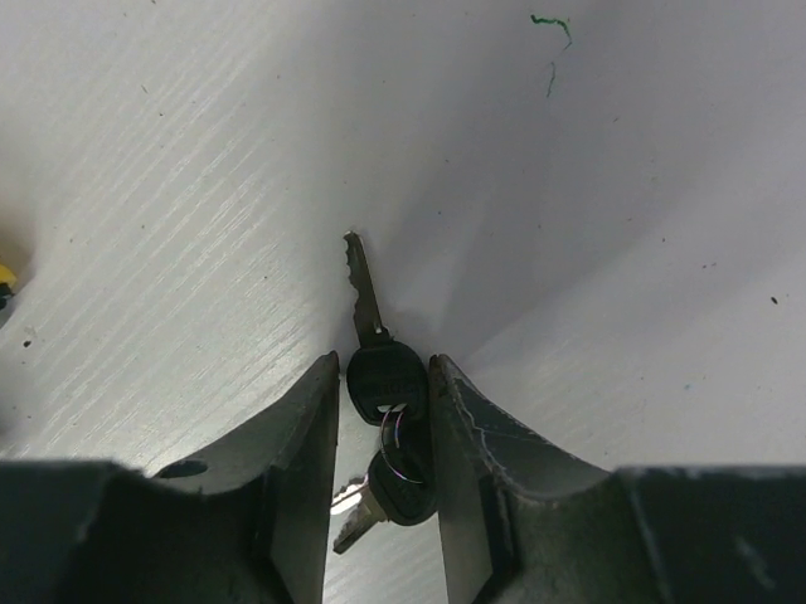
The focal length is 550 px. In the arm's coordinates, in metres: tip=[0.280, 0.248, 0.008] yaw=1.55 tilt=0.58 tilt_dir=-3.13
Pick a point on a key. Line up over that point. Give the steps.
Key: pixel (385, 368)
Spot straight below the gripper: (383, 365)
Error right in the picture ≈ 0.000 m
Error up in the picture ≈ 0.001 m
Picture right, in the arm's axes = (cos(yaw), sin(yaw)) = (cos(1.55), sin(1.55)) = (0.021, 1.000)
Picture up, in the arm's axes = (-sin(yaw), cos(yaw)) = (-1.000, 0.021)
Move = error right * picture right + error up * picture up = 0.000 * (0.021, 1.000) + 0.001 * (-1.000, 0.021) = (-0.001, 0.000) m
New position = tip + move = (0.280, 0.248) + (-0.001, 0.000) = (0.279, 0.248) m
Length of the move = sqrt((-0.001)^2 + 0.000^2) = 0.001 m
Lined up to begin with (within 0.02 m)? 0.001 < 0.02, so yes
